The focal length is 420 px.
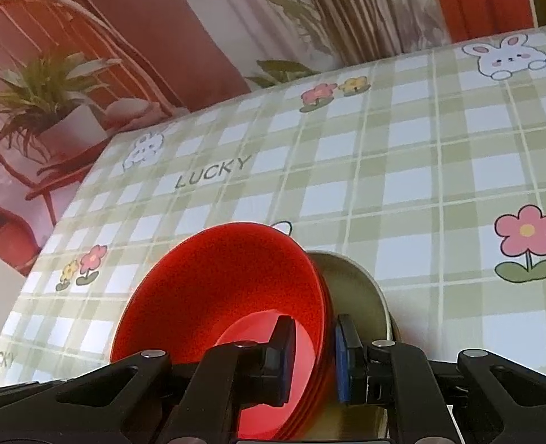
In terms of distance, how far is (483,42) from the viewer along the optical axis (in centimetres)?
38.6

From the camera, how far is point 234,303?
0.208 meters

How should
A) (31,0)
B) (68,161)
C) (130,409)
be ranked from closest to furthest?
(130,409) < (31,0) < (68,161)

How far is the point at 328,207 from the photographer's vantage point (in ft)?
1.058

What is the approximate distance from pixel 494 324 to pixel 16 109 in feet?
2.530

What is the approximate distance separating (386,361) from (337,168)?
0.265m

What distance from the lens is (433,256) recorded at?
248 millimetres

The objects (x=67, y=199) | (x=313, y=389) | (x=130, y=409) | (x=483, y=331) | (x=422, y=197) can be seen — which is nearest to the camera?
(x=130, y=409)

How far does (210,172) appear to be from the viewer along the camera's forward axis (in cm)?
43.9

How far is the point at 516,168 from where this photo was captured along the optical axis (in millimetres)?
256

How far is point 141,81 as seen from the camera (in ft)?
1.973

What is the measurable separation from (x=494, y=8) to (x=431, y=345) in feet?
1.283

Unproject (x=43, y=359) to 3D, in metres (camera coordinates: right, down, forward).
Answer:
(-0.241, 0.140, 0.376)

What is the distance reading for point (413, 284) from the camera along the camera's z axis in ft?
0.800

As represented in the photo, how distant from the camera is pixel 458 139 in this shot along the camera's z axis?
0.302m

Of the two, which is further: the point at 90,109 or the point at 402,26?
the point at 90,109

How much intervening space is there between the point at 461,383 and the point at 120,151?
622 millimetres

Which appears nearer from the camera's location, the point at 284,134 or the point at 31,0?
the point at 284,134

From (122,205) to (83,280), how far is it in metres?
0.106

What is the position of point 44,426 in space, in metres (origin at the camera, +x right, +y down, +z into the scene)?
(-0.039, 0.034, 0.058)

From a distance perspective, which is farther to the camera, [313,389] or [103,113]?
[103,113]

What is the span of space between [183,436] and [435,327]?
191 mm

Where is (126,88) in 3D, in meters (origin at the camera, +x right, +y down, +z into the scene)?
(-0.233, -0.208, 0.614)
